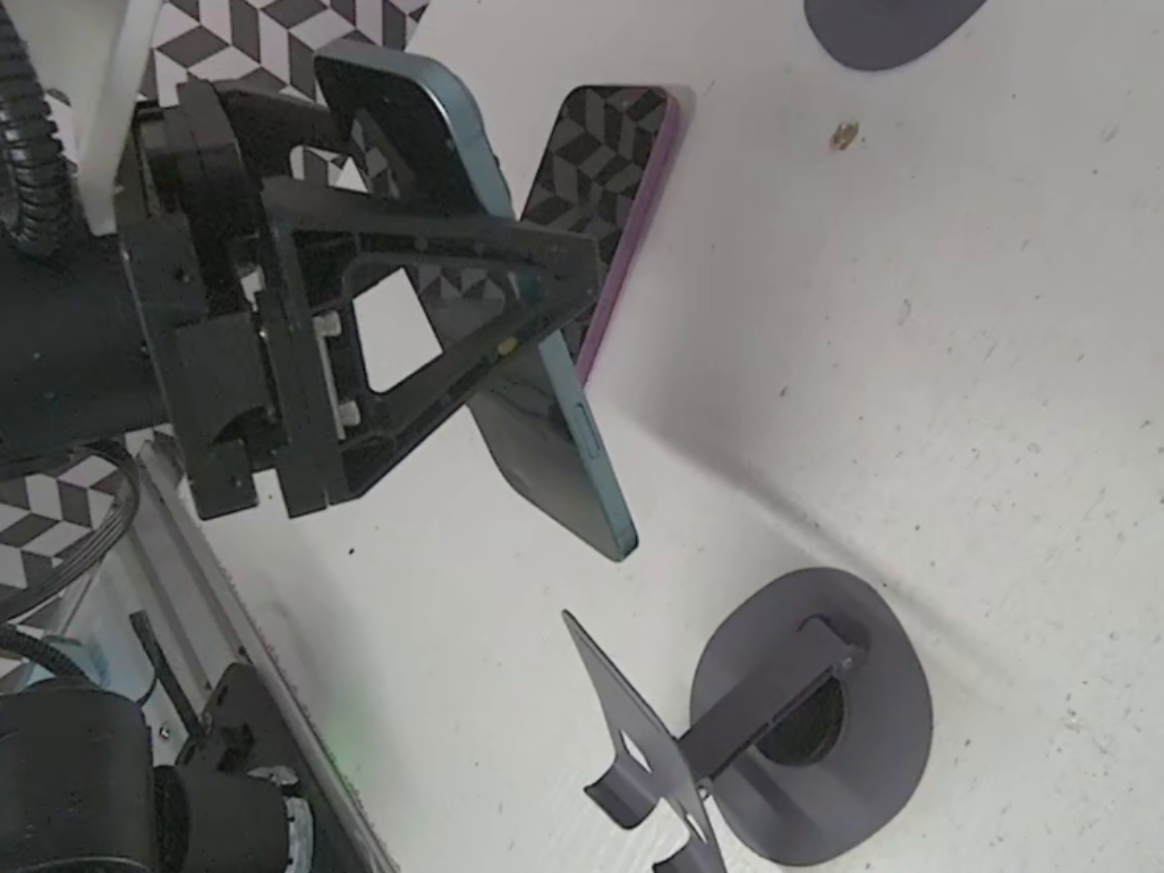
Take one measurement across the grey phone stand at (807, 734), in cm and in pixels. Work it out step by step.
Actual size ~ 9.9 cm
Edge pixels: (606, 771), (930, 713)
Size in pixels = sqrt((930 - 606)**2 + (771 - 713)**2) = 329 px
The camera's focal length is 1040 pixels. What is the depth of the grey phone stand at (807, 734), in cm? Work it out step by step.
Distance = focal length * actual size / size in pixels = 1040 * 9.9 / 329 = 31.3 cm
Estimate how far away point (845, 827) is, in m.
0.314
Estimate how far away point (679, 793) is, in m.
0.301
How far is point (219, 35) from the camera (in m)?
0.626
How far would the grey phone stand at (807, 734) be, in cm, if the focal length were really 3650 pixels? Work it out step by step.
Distance = focal length * actual size / size in pixels = 3650 * 9.9 / 329 = 109.8 cm
